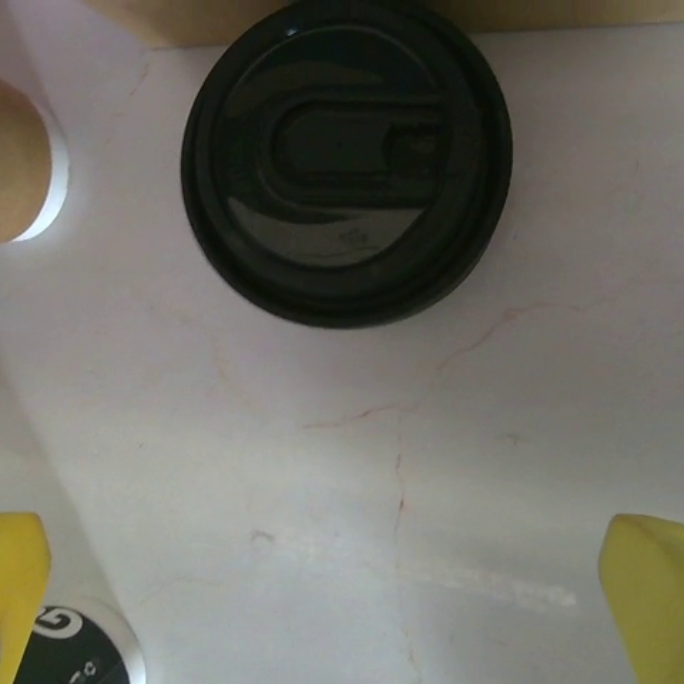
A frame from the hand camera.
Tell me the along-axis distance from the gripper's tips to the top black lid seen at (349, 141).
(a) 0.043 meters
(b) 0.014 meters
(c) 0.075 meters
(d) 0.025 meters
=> (c) 0.075 meters
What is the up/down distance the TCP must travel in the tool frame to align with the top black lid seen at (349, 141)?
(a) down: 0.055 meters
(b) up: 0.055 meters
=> (b) up: 0.055 meters
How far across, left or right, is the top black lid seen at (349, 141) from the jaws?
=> Right: 0.006 meters
